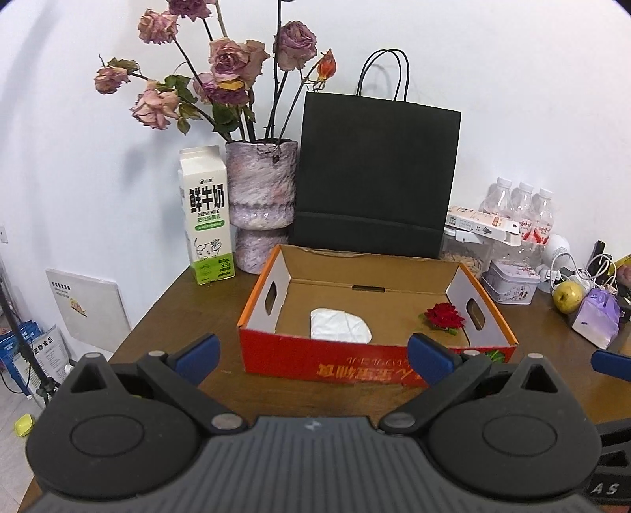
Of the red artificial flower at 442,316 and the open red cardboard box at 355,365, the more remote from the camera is the red artificial flower.
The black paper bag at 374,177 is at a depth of 0.442 m.
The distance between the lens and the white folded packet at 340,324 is 0.396 m.
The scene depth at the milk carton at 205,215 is 0.446 m.
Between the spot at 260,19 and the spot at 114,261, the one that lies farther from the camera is the spot at 114,261.
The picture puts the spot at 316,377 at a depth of 0.313 m.
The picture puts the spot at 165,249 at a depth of 0.664 m.
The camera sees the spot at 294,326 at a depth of 0.407 m.
